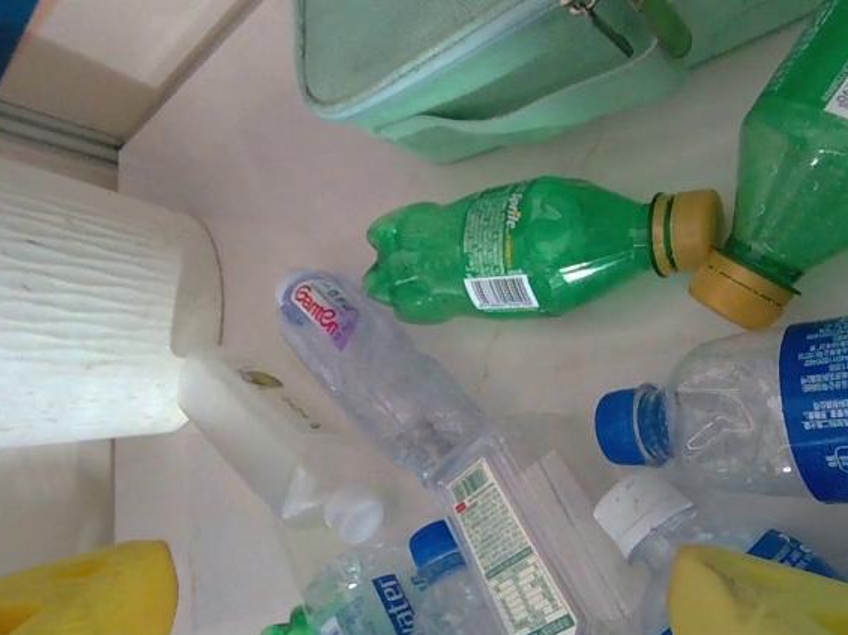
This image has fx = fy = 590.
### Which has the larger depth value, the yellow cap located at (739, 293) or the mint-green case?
the mint-green case

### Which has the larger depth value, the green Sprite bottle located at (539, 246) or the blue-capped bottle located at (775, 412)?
the green Sprite bottle

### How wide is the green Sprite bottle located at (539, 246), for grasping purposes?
around 5.5 centimetres

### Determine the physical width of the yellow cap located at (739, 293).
around 1.6 centimetres

